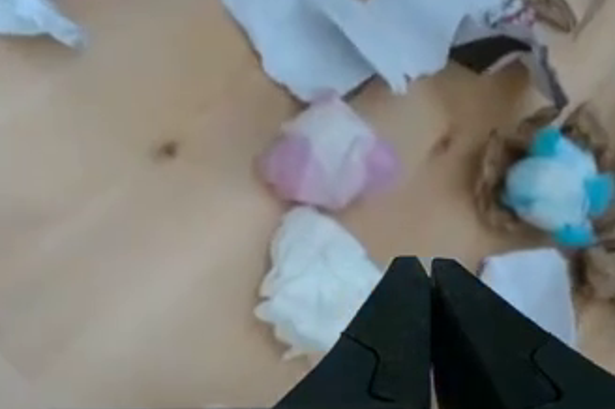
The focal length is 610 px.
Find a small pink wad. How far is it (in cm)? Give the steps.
Position in the image: (329, 162)
Edges: (289, 200), (366, 124)
Apparent size = √((366 - 289)² + (200 - 124)²) = 108 px
True size ≈ 4.8 cm
Distance = focal length × true size / apparent size = 610 × 4.8 / 108 = 27.1 cm
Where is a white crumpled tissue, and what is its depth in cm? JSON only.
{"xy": [319, 282], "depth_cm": 25.3}
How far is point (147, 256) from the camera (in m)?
0.246
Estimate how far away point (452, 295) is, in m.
0.086
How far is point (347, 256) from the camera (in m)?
0.264
